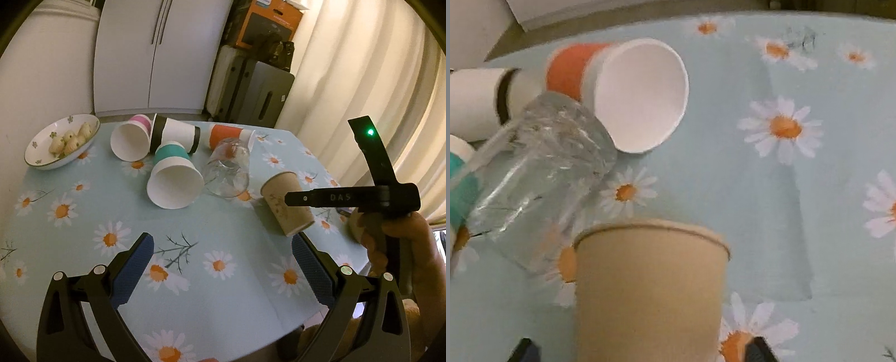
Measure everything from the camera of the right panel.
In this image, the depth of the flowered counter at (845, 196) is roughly 19.4cm.
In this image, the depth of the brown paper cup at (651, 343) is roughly 10.7cm.
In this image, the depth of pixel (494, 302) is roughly 18.6cm.
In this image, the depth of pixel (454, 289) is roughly 19.5cm.
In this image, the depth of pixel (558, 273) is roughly 19.1cm.
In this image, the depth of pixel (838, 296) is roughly 16.0cm.
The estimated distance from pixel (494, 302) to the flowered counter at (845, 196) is 22.2cm.
